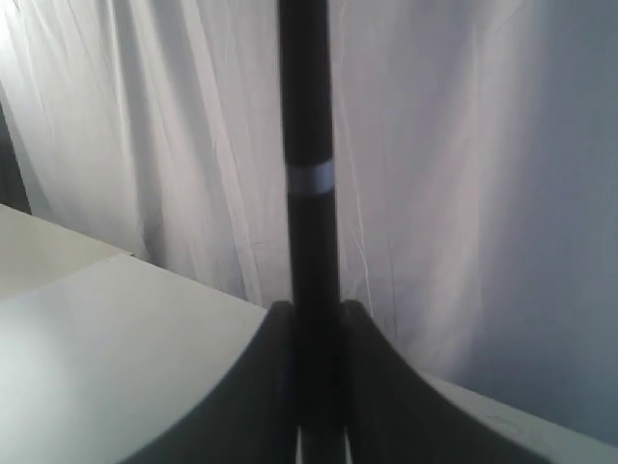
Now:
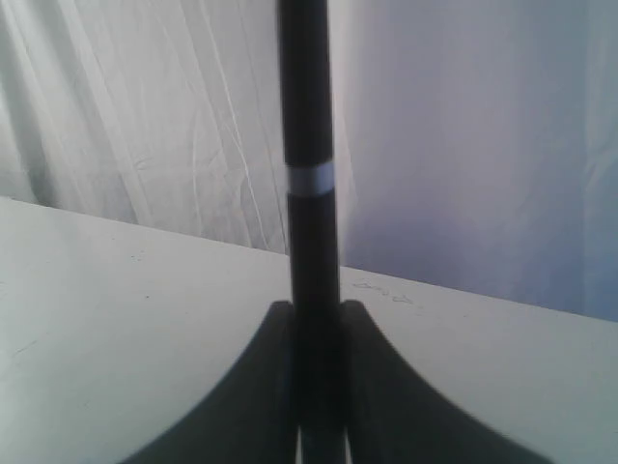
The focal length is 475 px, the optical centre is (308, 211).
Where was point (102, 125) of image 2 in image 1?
[227, 205]
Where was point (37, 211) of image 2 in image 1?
[162, 275]
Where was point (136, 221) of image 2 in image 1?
[244, 290]
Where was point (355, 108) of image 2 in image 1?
[490, 251]
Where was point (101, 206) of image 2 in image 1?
[211, 270]
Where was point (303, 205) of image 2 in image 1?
moved
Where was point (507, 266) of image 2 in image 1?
out of view
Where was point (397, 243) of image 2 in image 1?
[518, 371]
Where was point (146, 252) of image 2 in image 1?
hidden
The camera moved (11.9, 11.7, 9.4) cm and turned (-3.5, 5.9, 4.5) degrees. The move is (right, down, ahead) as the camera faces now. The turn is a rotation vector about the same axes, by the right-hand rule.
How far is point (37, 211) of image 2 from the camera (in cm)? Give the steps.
Match in image 1: (162, 275)
Lens distortion: small
Corrected for the turn = (162, 275) rotated by (3.5, -5.9, -4.5) degrees = (112, 261)
Disparity in x = 112 - 37 = 75 px
Pixels from centre = 112 - 308 = -196 px
Depth = (focal length × move right - pixels from centre × move ahead) / disparity = (475 × 11.9 - (-196) × 9.4) / 75 = (5652.5 - (-1842.4)) / 75 = 7494.9 / 75 = 99.9 cm
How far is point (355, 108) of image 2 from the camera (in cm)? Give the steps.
Match in image 1: (490, 251)
Lens distortion: small
Corrected for the turn = (490, 251) rotated by (3.5, -5.9, -4.5) degrees = (437, 209)
Disparity in y = 209 - 108 = 101 px
Pixels from centre = 209 - 211 = -2 px
Depth = (focal length × move down - pixels from centre × move ahead) / disparity = (475 × 11.7 - (-2) × 9.4) / 101 = (5557.5 - (-18.8)) / 101 = 5576.3 / 101 = 55.2 cm
